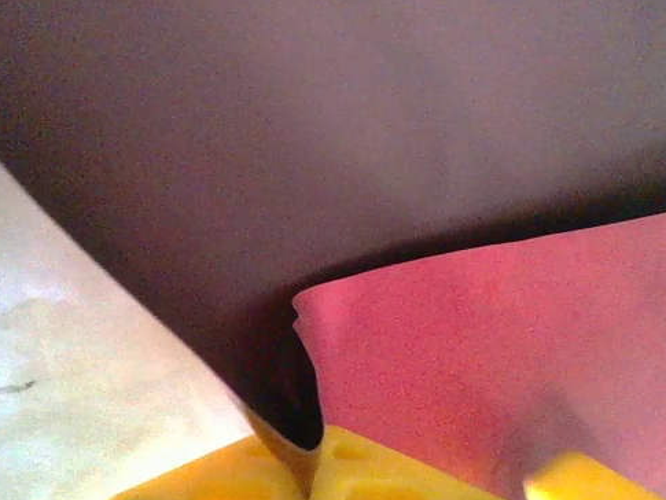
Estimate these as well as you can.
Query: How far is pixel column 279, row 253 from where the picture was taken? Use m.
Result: Its depth is about 0.093m.
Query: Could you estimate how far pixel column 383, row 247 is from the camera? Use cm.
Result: Around 10.7cm.
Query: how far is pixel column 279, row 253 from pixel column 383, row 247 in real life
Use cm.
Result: 2.4cm
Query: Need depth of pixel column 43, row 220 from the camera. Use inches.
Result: Somewhere near 2.6in.
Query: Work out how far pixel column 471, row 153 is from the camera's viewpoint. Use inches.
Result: Roughly 4.3in from the viewpoint.
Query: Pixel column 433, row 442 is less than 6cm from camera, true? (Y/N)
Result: N
